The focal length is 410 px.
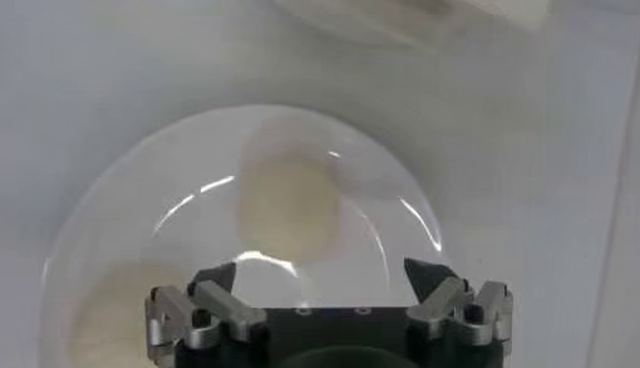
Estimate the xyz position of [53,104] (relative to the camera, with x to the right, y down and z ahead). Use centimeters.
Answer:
(-18.8, -5.5, 28.0)

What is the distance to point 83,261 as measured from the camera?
275mm

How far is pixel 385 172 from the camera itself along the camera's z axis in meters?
0.334

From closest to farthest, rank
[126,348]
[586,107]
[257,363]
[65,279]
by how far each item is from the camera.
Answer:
1. [257,363]
2. [65,279]
3. [126,348]
4. [586,107]

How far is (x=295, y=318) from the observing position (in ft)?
0.521

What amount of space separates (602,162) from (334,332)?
397 mm

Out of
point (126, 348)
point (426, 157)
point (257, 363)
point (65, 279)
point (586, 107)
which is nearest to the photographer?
point (257, 363)

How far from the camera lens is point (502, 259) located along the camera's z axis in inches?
15.53

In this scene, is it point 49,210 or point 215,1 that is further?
point 215,1

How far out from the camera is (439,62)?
1.203 ft

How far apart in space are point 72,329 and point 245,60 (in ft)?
0.750

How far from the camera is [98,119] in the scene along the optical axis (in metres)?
0.289

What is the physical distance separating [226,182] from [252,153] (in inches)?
1.16

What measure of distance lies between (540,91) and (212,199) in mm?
320

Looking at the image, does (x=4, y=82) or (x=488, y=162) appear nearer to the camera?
(x=4, y=82)

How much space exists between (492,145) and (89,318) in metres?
0.359

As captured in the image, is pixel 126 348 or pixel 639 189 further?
pixel 639 189

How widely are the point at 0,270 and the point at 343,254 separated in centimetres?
24.8

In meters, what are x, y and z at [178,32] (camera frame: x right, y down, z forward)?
(-0.106, -0.114, 0.302)

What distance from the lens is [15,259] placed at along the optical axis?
27.7 centimetres

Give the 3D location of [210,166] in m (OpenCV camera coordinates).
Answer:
(-0.081, -0.013, 0.301)

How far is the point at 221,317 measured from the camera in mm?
155

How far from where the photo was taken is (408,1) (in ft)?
0.671
